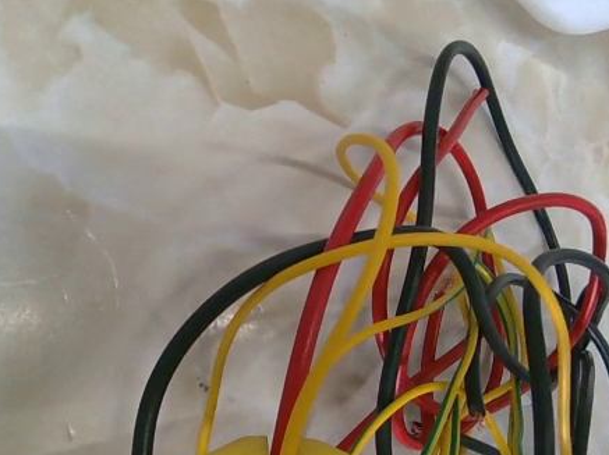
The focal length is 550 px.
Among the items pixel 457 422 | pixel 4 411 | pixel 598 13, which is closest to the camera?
pixel 4 411

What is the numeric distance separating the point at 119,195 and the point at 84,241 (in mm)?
10

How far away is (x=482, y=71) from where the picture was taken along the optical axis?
0.16 m

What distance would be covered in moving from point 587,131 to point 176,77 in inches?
6.58

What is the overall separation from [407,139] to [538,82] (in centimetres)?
7.5

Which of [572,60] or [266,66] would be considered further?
[572,60]

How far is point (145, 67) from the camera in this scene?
0.10 metres

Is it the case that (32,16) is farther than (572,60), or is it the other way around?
(572,60)

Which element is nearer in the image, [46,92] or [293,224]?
[46,92]

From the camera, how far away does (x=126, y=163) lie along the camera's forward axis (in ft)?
0.31

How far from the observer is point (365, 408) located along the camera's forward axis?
0.13 metres

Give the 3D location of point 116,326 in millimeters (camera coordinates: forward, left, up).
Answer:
(91, 32, -17)

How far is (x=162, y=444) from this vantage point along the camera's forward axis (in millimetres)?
94

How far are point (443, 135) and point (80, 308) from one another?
10.2cm

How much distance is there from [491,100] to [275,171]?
84mm

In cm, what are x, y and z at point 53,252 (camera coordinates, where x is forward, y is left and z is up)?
(8.6, 4.0, -0.4)

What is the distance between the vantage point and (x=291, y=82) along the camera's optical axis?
4.79 inches

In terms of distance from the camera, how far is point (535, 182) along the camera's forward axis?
0.603 feet

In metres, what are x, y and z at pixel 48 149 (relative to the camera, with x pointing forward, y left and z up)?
(0.087, 0.041, 0.013)

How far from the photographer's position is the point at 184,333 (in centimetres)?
9.1

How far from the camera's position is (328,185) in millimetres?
126

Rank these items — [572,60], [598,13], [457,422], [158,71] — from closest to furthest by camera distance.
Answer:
[158,71] < [457,422] < [598,13] < [572,60]

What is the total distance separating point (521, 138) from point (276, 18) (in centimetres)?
9.8
